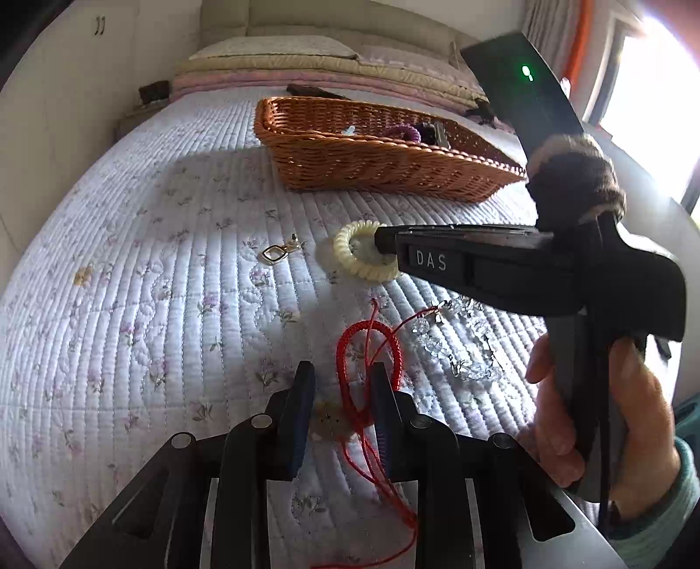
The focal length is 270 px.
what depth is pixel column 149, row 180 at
Roughly 0.217 metres.
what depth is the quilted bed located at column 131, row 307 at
Roughly 0.127 metres.
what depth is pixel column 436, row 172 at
Roughly 0.219 metres.
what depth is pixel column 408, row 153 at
Roughly 0.184 metres.
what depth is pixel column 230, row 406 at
Roughly 0.107 metres.
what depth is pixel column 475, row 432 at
Roughly 0.115 metres.
